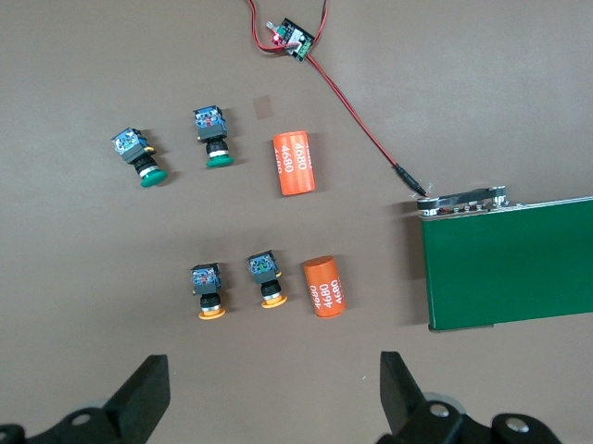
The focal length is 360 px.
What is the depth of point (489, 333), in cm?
54.4
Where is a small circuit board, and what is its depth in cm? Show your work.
Pixel: (289, 34)
Edges: (276, 27), (308, 50)
Size in pixels = sqrt((308 - 276)^2 + (50 - 27)^2) = 39 px
Physical size: about 5.4 cm
Distance = focal length * physical size / size in pixels = 360 * 5.4 / 39 = 49.8 cm
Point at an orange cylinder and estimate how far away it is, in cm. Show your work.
Pixel: (291, 145)
Edges: (288, 132), (299, 193)
Size in pixels = sqrt((299 - 288)^2 + (193 - 132)^2) = 62 px
Physical size: about 8.1 cm
Distance = focal length * physical size / size in pixels = 360 * 8.1 / 62 = 47.0 cm
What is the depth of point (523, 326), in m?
0.540
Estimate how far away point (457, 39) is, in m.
0.475
